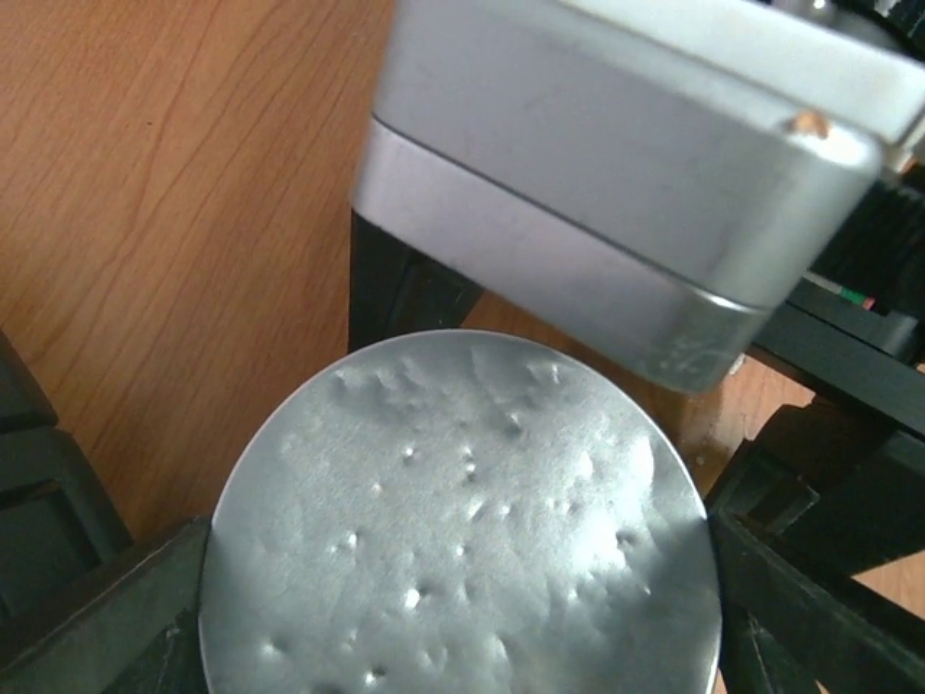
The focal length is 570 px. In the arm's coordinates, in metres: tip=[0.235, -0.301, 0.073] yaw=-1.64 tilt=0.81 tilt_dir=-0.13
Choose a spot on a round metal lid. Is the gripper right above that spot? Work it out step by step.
Round metal lid: at (457, 516)
Where the gripper would land: (461, 553)
Gap right in the image ≈ 0.000 m
Gap up in the image ≈ 0.006 m
Image right, in the arm's axes = (cos(yaw), sin(yaw)) = (cos(-1.64), sin(-1.64)) = (-0.069, -0.998)
Image up, in the arm's axes = (-sin(yaw), cos(yaw)) = (0.998, -0.069)
Move = gap right × image right + gap up × image up = 0.000 × (-0.069, -0.998) + 0.006 × (0.998, -0.069) = (0.006, 0.000) m
Target = tip + move = (0.235, -0.301) + (0.006, 0.000) = (0.241, -0.301) m
Length of the move = √(0.006² + 0.000²) = 0.006 m
Lined up (within 0.02 m)? 0.006 < 0.02, so yes
